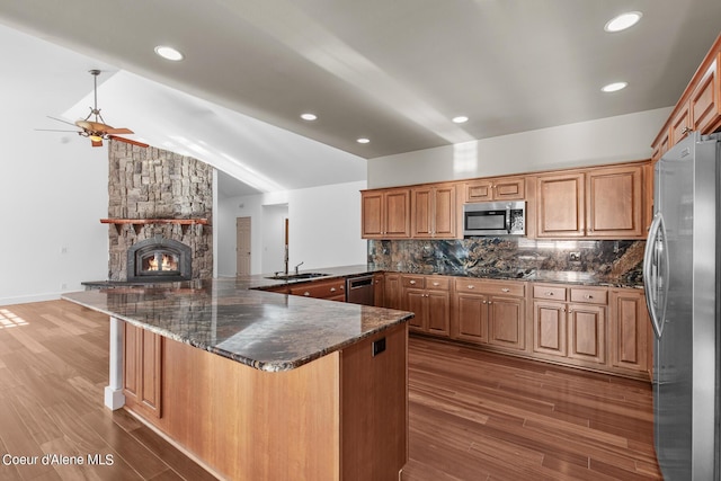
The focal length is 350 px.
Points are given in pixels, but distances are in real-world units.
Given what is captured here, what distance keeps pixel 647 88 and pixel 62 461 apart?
16.7 ft

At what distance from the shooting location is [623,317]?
3.22m

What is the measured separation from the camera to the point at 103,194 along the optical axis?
7.88m

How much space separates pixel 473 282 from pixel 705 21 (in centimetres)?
279

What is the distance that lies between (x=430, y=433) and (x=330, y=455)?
3.81 feet

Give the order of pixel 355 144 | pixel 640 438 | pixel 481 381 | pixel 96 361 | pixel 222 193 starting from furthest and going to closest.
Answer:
1. pixel 222 193
2. pixel 355 144
3. pixel 96 361
4. pixel 481 381
5. pixel 640 438

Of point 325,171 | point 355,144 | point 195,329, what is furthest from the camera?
point 325,171

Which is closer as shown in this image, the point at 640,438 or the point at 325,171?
the point at 640,438

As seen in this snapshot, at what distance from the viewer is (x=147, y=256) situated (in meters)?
8.35

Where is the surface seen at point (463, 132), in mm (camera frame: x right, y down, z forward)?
(1260, -1322, 4219)

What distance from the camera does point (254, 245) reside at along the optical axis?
10820 millimetres

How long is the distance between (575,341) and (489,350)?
886 millimetres

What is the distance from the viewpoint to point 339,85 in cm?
292

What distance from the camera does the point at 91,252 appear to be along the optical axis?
775 centimetres

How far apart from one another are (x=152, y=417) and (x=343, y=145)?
12.4 ft

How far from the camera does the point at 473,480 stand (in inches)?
73.9

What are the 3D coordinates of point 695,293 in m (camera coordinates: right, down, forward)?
(1.35, 0.21, 1.39)

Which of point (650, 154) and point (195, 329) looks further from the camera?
point (650, 154)

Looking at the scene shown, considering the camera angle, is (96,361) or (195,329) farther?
(96,361)

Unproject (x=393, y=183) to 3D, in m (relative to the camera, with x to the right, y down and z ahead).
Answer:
(0.51, -0.89, 5.35)

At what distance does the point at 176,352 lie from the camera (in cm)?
208

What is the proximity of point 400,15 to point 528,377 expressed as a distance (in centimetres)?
319

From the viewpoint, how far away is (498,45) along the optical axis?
2.32 meters
